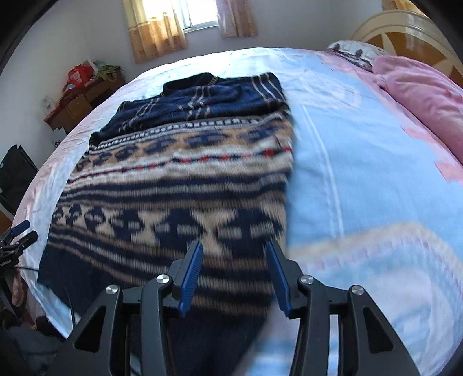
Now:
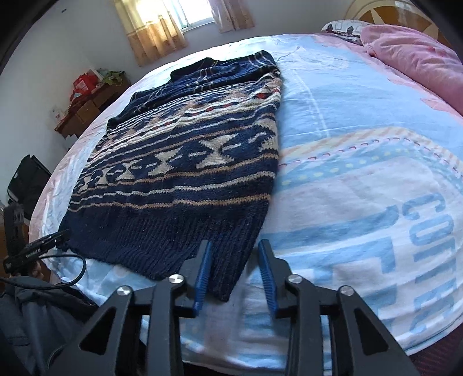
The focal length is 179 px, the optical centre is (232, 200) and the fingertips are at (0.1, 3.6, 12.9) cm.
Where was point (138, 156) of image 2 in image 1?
[119, 205]
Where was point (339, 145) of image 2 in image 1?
[350, 247]
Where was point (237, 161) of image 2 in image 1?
[235, 256]
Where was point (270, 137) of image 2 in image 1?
[277, 234]
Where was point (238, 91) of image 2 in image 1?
[240, 135]
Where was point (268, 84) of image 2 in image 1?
[277, 133]
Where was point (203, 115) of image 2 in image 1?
[195, 167]
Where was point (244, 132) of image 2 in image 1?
[246, 214]
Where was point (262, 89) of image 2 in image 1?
[271, 142]
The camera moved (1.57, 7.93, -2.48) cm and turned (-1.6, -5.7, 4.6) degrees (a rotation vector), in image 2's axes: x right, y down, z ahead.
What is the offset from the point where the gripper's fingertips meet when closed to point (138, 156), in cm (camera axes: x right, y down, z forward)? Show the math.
Same point in image 1: (119, 205)
Lens distortion: too large to triangulate
Estimated depth ≈ 24.2 cm
Right of the camera ≈ -14.4 cm
Down from the camera ≈ -6.6 cm
From the fingertips = (right, down, depth) - fingertips = (-14.4, -6.6, 24.2) - (0.1, 3.6, 12.9) = (-14.5, -10.2, 11.3) cm
Between the fingers? no
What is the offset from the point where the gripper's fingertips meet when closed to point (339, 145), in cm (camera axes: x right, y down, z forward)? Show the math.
Same point in image 1: (350, 247)
Lens distortion: too large to triangulate
Estimated depth ≈ 13.8 cm
Right of the camera ≈ 9.9 cm
Down from the camera ≈ -5.1 cm
From the fingertips = (right, down, depth) - fingertips = (9.9, -5.1, 13.8) - (0.1, 3.6, 12.9) = (9.8, -8.7, 0.9) cm
Between the fingers? no
